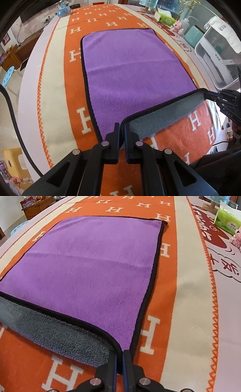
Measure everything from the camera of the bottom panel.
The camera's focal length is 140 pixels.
The estimated depth of the spot at pixel (227, 361) from the camera is 131 mm.
Seen from the camera, the spot at pixel (212, 280) lies at a depth of 211 mm.
The distance between the lens and the spot at pixel (189, 318) is 169 mm.
The spot at pixel (25, 337) has a depth from the camera of 152 mm.
The camera depth at the spot at pixel (149, 237) is 268 mm.
The spot at pixel (225, 264) has a depth from the camera of 245 mm.
From where the picture was taken, the spot at pixel (26, 351) is about 143 mm away.
